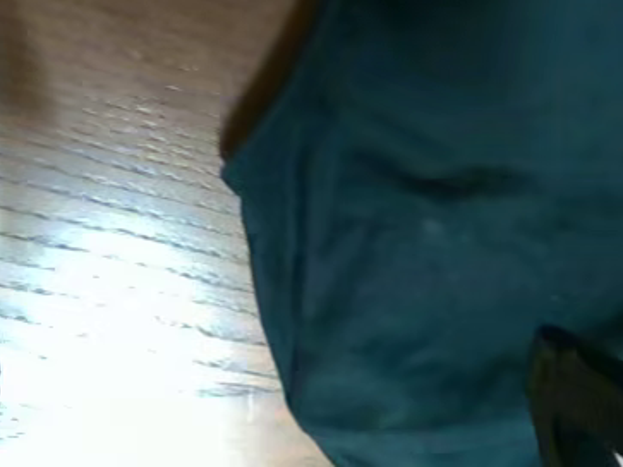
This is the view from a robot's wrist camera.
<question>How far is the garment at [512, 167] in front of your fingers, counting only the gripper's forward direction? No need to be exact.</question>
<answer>82 millimetres</answer>
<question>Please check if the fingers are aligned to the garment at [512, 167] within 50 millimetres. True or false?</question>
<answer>False</answer>
